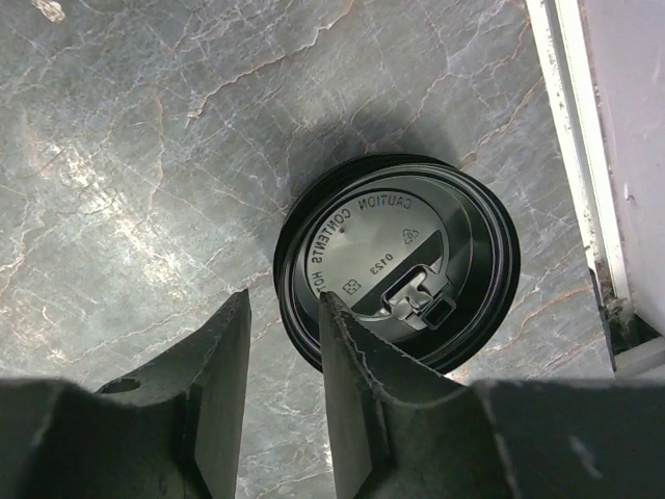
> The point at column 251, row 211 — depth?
19.2 cm
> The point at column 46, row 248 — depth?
18.1 cm
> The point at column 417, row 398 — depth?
6.8 cm
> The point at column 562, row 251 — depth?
23.3 cm
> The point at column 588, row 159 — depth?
26.5 cm
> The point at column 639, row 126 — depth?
23.3 cm
